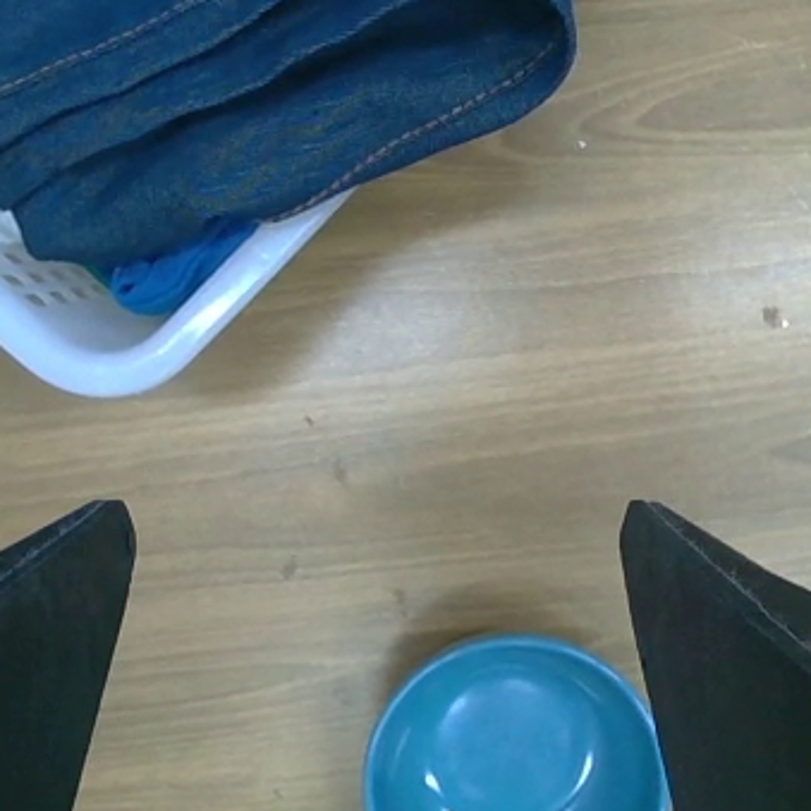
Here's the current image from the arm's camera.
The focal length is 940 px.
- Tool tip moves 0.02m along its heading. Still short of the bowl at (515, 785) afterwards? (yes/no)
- Yes
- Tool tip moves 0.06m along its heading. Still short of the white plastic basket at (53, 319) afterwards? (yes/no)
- Yes
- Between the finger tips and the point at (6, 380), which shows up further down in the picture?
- In the picture, the finger tips appear further down.
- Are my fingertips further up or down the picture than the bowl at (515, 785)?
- In the picture, the fingertips appear further up.
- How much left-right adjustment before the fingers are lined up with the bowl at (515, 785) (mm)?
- 49mm right.
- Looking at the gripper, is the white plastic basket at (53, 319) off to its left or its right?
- Confirmed: left.
